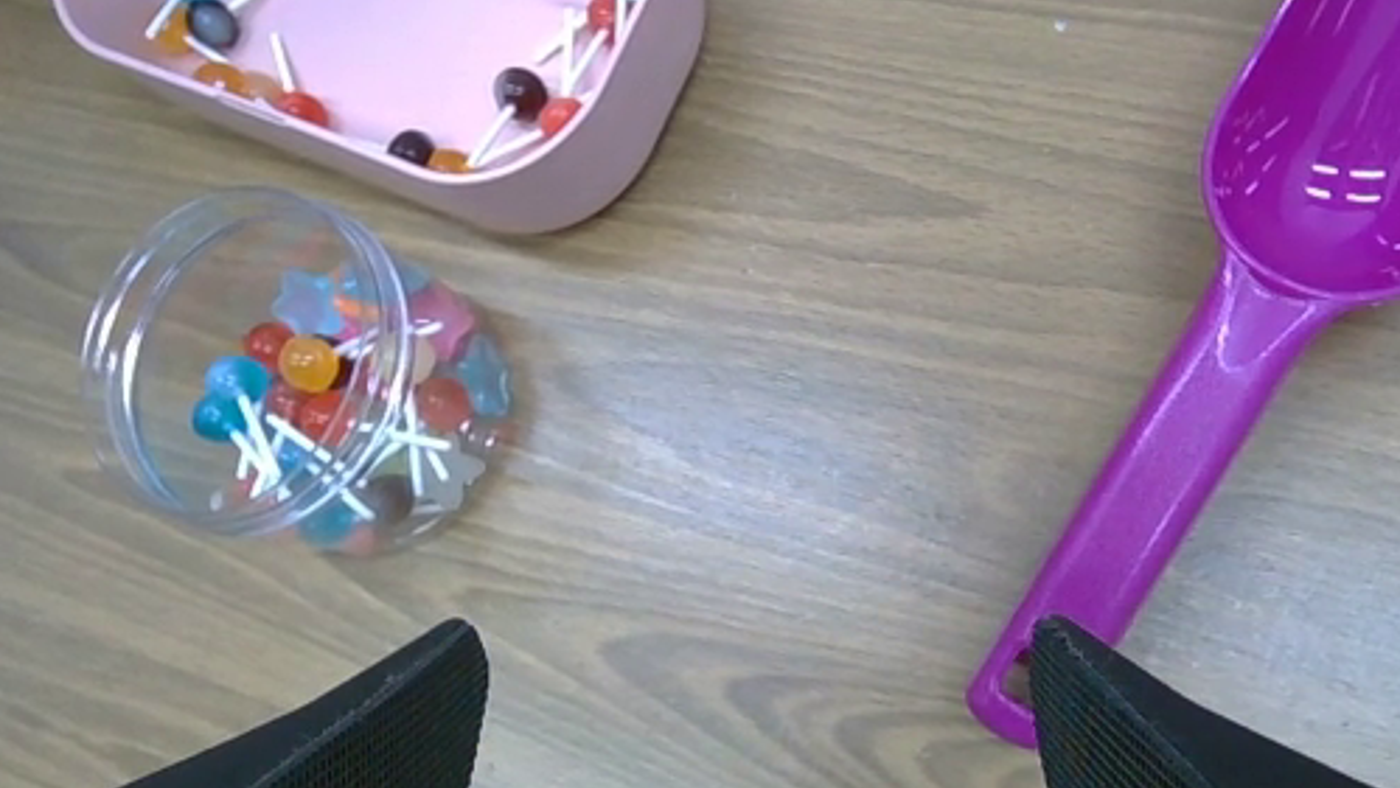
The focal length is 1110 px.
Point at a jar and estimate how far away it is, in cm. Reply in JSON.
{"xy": [287, 379], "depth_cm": 29.0}
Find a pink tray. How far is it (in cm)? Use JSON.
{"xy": [399, 43], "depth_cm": 33.2}
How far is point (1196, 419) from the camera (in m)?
0.226
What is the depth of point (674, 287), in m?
0.300
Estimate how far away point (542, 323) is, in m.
0.307
